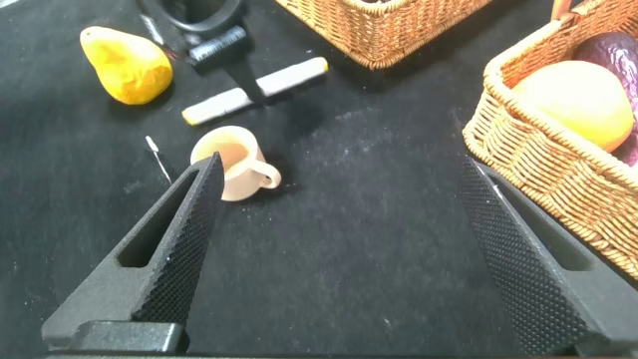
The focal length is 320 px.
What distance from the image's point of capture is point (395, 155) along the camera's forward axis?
0.282m

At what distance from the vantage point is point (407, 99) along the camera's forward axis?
313 mm

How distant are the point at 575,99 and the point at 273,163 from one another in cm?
22.5

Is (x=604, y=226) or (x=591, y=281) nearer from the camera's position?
(x=591, y=281)

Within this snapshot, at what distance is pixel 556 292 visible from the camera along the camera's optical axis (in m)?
0.069

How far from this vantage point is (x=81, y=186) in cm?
31.3

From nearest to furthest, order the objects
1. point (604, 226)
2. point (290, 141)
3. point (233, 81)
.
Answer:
1. point (604, 226)
2. point (290, 141)
3. point (233, 81)

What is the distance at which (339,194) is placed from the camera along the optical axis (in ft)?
0.883

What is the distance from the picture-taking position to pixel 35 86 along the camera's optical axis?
41.4cm

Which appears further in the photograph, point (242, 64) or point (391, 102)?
point (391, 102)

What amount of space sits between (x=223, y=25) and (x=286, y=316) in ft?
0.693

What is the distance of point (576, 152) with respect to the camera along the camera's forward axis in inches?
7.41

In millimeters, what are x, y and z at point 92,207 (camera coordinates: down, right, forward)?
(23, -208, 298)

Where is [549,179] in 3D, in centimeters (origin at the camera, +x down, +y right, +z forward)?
(-0.2, 16.1, 22.2)

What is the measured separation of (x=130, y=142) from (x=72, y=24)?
30.8 centimetres

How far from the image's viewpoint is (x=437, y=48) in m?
0.345

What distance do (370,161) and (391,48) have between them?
0.430ft

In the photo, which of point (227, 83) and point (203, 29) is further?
point (227, 83)

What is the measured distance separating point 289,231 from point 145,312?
0.189m

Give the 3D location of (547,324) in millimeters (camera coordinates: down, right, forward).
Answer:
(32, 52, 72)

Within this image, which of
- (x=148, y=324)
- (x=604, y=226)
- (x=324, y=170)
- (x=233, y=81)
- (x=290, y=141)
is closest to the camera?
(x=148, y=324)

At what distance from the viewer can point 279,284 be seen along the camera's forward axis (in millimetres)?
238

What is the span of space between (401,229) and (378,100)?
137 millimetres
